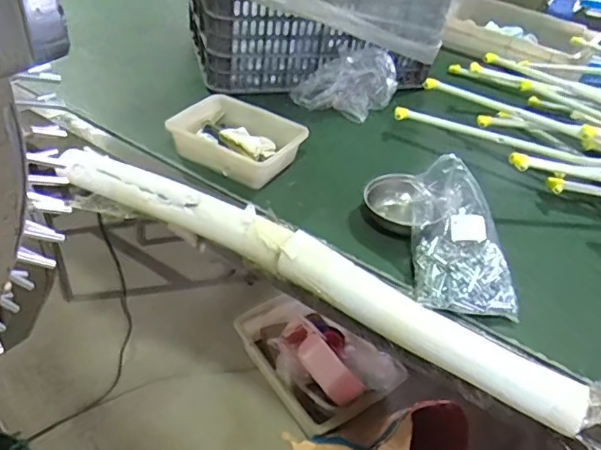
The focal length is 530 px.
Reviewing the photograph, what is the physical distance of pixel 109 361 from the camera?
191.5 cm

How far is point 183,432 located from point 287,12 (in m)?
1.141

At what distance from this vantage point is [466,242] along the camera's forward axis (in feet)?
2.793

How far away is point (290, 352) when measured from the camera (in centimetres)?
161.6

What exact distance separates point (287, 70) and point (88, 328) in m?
1.207

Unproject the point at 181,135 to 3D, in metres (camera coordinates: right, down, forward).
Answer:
(-0.224, -0.168, 0.990)

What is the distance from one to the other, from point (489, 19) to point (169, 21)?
114.3cm

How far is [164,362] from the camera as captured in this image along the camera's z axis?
1.652 m

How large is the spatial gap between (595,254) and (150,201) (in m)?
0.844

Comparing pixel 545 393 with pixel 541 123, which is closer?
pixel 545 393

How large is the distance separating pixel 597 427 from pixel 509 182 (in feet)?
1.916

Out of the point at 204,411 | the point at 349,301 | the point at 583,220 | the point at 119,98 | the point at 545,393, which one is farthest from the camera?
the point at 204,411

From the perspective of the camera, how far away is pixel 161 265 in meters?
2.036

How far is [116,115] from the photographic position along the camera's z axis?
45.32 inches

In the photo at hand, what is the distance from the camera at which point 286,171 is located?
1.052 m

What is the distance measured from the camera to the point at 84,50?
1.323 meters

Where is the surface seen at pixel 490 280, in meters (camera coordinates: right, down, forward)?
(0.295, 0.087, 0.820)

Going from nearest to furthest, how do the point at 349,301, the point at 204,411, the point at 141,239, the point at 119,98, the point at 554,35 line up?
the point at 349,301, the point at 119,98, the point at 204,411, the point at 554,35, the point at 141,239

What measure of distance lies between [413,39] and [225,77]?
472 mm

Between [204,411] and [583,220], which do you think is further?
[204,411]

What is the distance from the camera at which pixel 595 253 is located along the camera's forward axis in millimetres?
1011

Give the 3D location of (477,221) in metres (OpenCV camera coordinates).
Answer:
(0.281, -0.005, 0.835)

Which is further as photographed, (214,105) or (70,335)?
(70,335)
